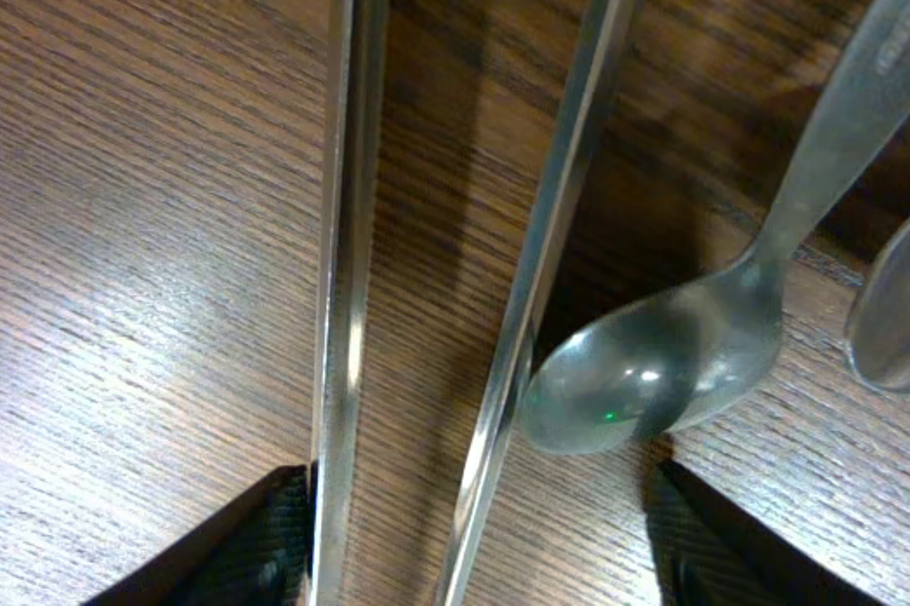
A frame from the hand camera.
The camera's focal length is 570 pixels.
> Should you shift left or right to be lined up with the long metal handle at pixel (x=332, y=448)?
Left
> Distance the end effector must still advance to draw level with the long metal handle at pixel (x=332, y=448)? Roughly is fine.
1 centimetre
